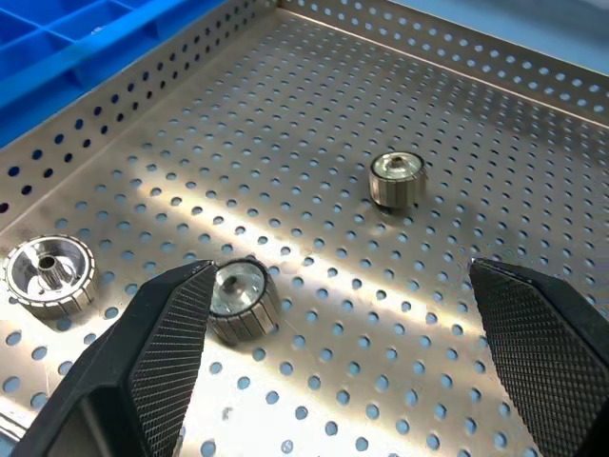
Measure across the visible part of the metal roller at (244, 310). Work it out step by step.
Physical size ~ 4.1 cm
Edge pixels: (242, 341), (249, 259)
Apparent size = sqrt((249 - 242)**2 + (341 - 259)**2) = 82 px
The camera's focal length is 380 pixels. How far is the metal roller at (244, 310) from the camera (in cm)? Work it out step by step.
Depth = focal length * physical size / apparent size = 380 * 4.1 / 82 = 19.0 cm
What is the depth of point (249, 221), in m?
0.248
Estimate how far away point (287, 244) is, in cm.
24.1
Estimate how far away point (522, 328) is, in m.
0.079
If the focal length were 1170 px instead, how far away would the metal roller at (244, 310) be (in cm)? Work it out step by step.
Depth = focal length * physical size / apparent size = 1170 * 4.1 / 82 = 58.5 cm
